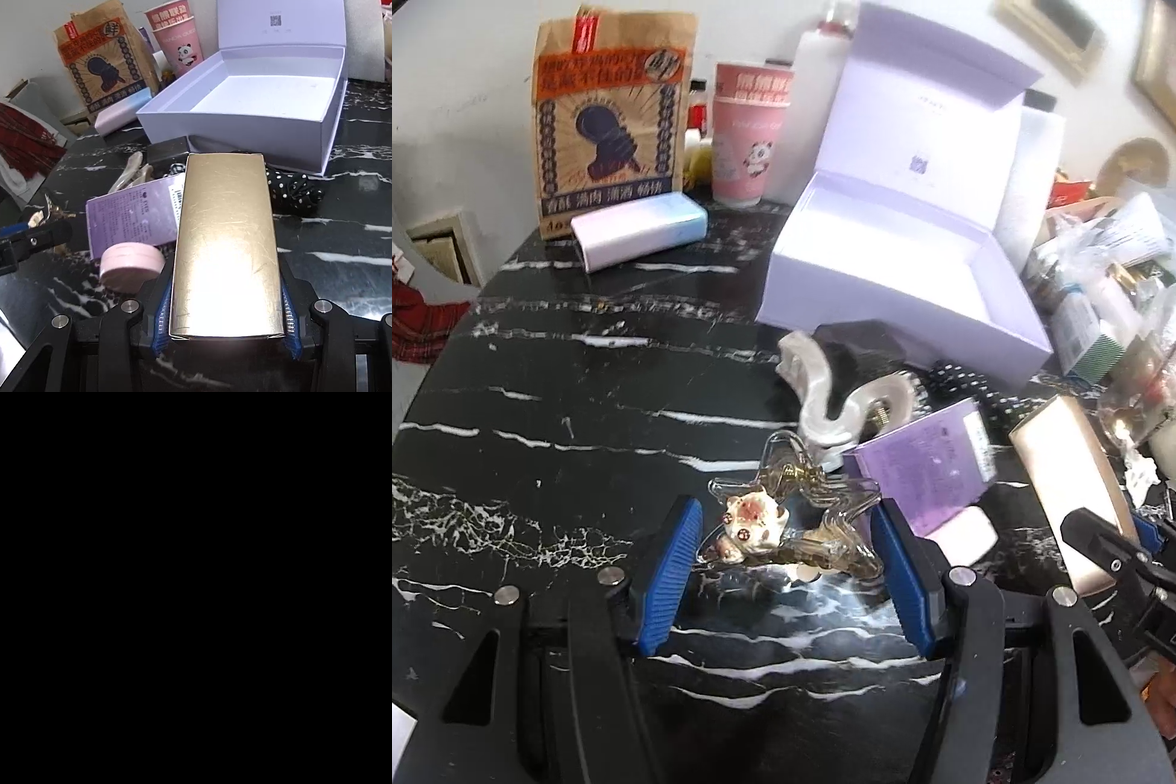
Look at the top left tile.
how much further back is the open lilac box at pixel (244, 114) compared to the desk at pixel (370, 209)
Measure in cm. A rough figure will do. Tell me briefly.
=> by 4 centimetres
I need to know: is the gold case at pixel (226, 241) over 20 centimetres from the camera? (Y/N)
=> N
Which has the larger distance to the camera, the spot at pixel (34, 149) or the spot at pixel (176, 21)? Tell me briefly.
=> the spot at pixel (34, 149)
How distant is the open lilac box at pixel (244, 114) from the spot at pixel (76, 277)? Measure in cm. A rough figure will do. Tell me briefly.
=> Best guess: 23 centimetres.
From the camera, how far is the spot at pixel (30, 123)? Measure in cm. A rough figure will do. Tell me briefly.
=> Estimated at 83 centimetres.
